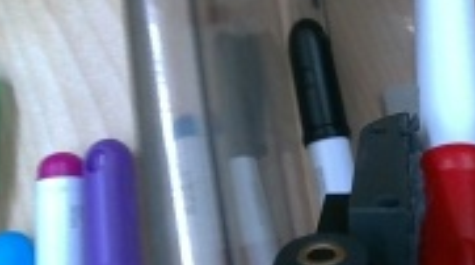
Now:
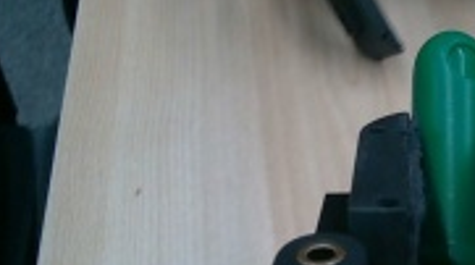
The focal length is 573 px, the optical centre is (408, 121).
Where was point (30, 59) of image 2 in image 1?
out of view
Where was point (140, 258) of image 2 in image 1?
out of view
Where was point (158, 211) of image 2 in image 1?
out of view
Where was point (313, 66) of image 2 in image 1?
out of view
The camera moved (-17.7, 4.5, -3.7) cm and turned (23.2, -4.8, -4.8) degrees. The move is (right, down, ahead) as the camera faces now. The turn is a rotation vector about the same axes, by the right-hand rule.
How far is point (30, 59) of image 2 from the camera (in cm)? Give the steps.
Match in image 1: out of view, so can't triangulate
Depth by eye ≈ 111.0 cm
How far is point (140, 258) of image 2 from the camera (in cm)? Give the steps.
Match in image 1: out of view, so can't triangulate
Depth by eye ≈ 20.5 cm
